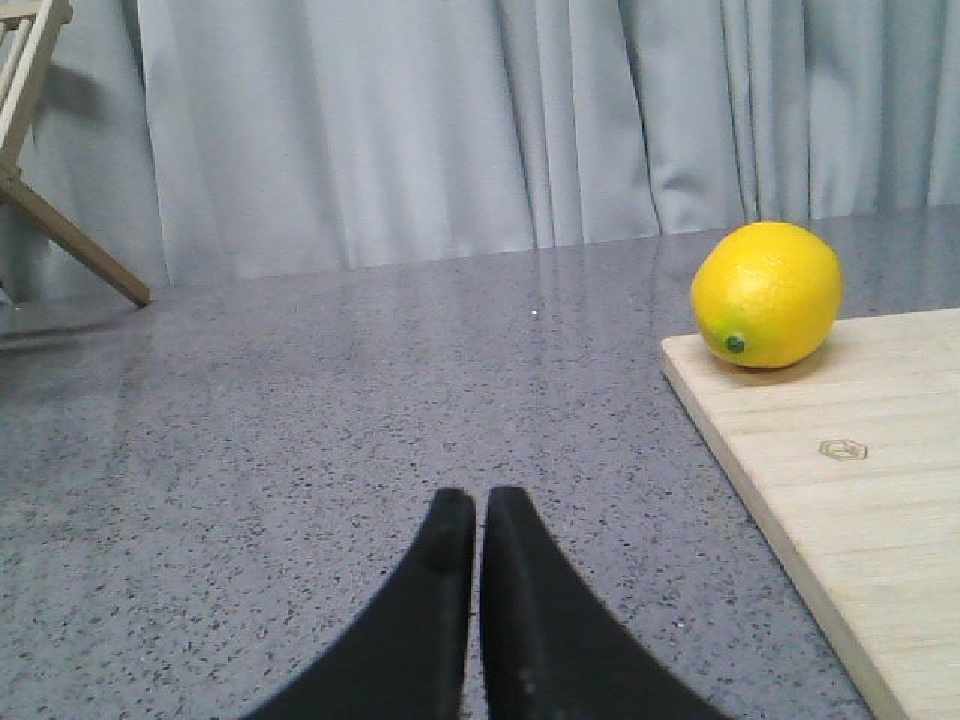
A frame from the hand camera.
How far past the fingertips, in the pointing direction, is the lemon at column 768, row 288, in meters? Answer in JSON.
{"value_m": 0.223}
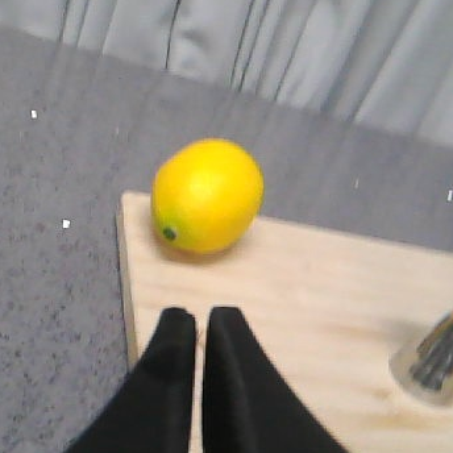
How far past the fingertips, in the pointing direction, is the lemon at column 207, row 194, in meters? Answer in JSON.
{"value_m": 0.253}
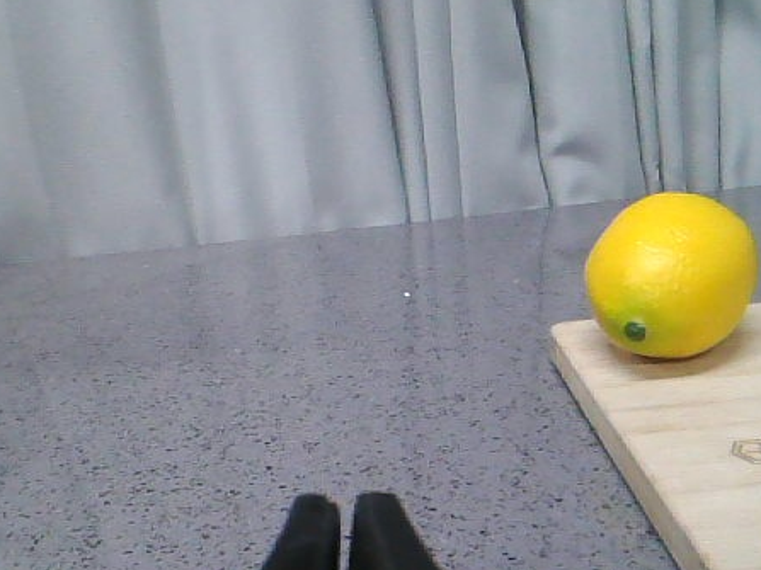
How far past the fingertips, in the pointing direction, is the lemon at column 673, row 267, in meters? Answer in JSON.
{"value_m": 0.223}
